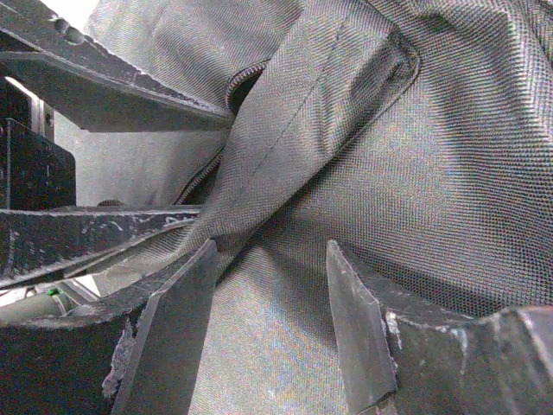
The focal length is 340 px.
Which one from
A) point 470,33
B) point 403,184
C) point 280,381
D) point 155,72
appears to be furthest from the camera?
point 155,72

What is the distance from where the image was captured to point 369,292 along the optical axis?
0.287 feet

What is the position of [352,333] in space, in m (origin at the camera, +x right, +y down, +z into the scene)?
(0.019, 0.035, 0.092)

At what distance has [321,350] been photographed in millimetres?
156

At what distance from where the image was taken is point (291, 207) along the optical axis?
0.534 ft

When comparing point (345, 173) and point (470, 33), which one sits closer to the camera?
point (470, 33)

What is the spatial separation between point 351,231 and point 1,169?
0.130 meters

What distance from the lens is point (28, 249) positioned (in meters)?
0.094

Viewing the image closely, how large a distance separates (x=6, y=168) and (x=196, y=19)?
0.390 ft

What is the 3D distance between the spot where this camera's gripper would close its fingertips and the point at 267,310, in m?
0.042

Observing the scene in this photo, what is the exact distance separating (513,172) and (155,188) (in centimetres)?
18.7

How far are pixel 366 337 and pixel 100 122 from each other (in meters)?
0.149

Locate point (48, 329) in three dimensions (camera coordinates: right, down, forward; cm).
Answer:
(-3.0, 1.6, 4.4)

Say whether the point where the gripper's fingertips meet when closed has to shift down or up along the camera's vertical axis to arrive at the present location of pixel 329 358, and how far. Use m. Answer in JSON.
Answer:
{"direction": "down", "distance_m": 0.051}

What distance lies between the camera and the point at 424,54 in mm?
122

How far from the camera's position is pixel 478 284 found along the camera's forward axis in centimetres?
11.5

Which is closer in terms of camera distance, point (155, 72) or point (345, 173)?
point (345, 173)

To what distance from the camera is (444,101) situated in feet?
0.392

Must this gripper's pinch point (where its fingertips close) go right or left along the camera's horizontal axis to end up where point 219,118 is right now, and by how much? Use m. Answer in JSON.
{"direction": "left", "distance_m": 0.025}

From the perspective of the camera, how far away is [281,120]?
0.137 metres

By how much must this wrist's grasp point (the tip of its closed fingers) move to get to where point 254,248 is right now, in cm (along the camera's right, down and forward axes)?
(-1.0, 0.4, 2.8)

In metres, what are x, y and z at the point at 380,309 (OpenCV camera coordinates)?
(0.022, 0.023, 0.075)

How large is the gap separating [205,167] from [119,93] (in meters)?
0.061

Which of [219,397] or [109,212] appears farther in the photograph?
[219,397]

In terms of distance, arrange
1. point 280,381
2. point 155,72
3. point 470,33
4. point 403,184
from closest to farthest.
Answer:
point 470,33 < point 403,184 < point 280,381 < point 155,72

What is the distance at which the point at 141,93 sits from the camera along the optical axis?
0.134m

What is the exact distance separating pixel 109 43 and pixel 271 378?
0.271 metres
